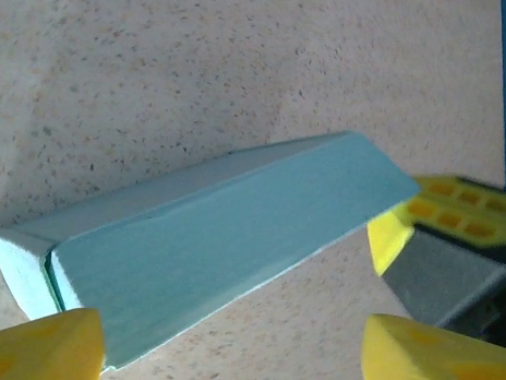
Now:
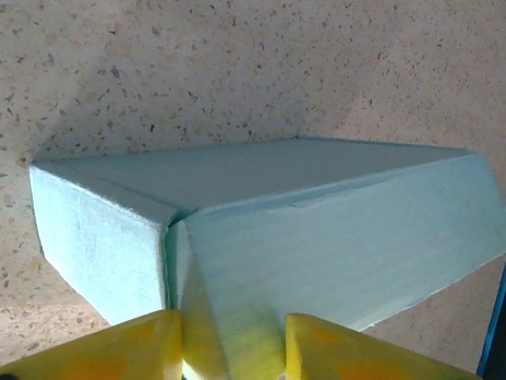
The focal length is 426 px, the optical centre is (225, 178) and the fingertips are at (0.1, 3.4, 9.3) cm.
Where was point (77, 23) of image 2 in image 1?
[5, 101]
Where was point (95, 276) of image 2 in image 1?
[36, 303]
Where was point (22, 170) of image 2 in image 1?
out of view
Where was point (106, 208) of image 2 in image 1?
[21, 253]
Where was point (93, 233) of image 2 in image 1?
[25, 273]
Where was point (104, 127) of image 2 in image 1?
[49, 176]
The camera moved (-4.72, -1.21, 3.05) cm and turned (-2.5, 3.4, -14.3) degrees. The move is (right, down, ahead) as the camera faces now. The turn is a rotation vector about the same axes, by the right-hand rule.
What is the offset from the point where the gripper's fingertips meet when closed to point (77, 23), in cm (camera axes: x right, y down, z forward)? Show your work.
Match in image 1: (5, 101)
Lens distortion: small
With the camera's turn undone = (5, 101) rotated by (2.5, -3.4, 14.3) degrees = (-1, 21)
Disparity in x = -1 − 77 = -78 px
Pixels from centre = -1 − 225 = -226 px
Depth = (focal length × move right − pixels from centre × move ahead) / disparity = (426 × (-4.72) − (-226) × 3.05) / (-78) = (-2010.72 − (-689.3)) / (-78) = -1321.42 / (-78) = 16.9 cm
Right of the camera = (x − centre x) × depth / focal length = (77 − 225) × 16.9 / 426 = -5.9 cm
Down from the camera = (y − centre y) × depth / focal length = (23 − 178) × 16.9 / 426 = -6.1 cm
From the fingertips = (right, down, depth) − fingertips = (-5.9, -6.1, 16.9) − (0.1, 3.4, 9.3) = (-6.0, -9.5, 7.6) cm
If I closed now, would that point be between the fingertips? no
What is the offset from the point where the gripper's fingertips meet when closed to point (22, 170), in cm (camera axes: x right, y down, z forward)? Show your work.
Match in image 1: out of view, so can't triangulate
Depth by eye ≈ 16.2 cm
Right of the camera = (x − centre x) × depth / focal length = (22 − 225) × 16.2 / 426 = -7.7 cm
Down from the camera = (y − centre y) × depth / focal length = (170 − 178) × 16.2 / 426 = -0.3 cm
From the fingertips = (right, down, depth) − fingertips = (-7.7, -0.3, 16.2) − (0.1, 3.4, 9.3) = (-7.8, -3.7, 6.9) cm
If I closed now, would that point be between the fingertips? no
